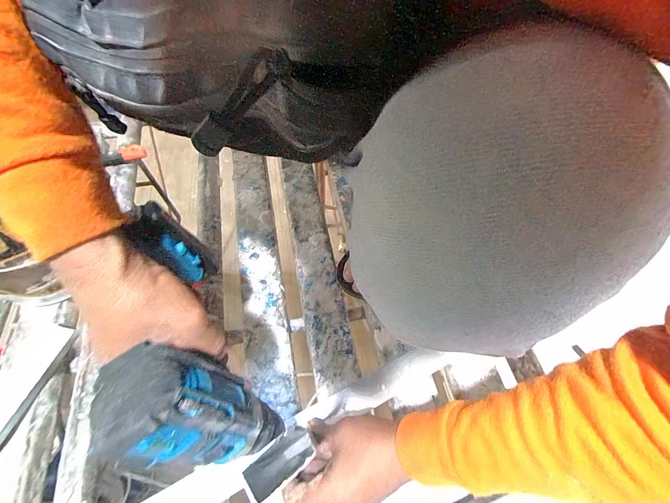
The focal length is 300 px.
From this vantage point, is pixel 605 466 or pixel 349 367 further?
pixel 349 367

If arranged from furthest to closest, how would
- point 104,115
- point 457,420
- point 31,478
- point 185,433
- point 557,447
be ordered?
point 31,478 > point 457,420 > point 104,115 > point 557,447 > point 185,433

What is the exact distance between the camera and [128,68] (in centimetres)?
16.2

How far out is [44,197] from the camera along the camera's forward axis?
0.172m

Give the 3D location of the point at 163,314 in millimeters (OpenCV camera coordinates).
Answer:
(-117, 43, 207)

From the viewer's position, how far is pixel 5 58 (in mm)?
161

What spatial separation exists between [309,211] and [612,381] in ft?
1.521

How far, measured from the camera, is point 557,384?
0.701 feet

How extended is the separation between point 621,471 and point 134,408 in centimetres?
26.8

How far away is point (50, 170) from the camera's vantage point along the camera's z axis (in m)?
0.174

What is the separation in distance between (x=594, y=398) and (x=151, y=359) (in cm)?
27.0

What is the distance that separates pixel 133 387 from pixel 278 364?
282 millimetres

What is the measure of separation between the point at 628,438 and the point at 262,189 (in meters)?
0.563

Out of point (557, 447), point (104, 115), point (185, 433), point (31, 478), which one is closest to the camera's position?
point (185, 433)

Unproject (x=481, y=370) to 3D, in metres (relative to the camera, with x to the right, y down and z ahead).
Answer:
(0.209, 0.169, 0.434)

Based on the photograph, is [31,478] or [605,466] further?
[31,478]

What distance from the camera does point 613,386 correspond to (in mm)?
185

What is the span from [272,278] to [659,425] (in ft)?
1.423

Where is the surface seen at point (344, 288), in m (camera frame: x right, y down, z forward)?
(0.015, 0.059, 0.485)

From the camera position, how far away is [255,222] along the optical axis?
1.803 ft

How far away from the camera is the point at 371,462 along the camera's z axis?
28.2 centimetres

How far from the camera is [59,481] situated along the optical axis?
14.08 inches
